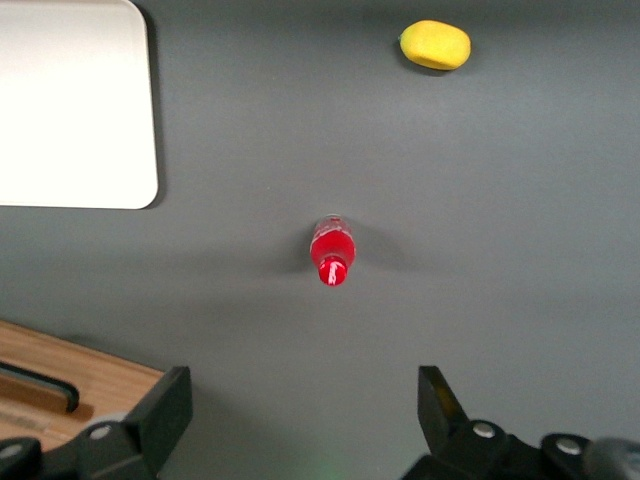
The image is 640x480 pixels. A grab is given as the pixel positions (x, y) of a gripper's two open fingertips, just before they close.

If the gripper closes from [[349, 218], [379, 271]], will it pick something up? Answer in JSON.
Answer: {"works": false, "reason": "misses"}

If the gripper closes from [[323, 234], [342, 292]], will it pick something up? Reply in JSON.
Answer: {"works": true}

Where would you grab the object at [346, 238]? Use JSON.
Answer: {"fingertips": [[311, 241], [357, 283]]}

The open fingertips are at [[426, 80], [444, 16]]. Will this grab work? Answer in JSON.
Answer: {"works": true}

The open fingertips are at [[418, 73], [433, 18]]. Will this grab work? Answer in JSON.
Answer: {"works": true}

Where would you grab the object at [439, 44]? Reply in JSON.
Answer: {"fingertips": [[425, 75], [440, 20]]}

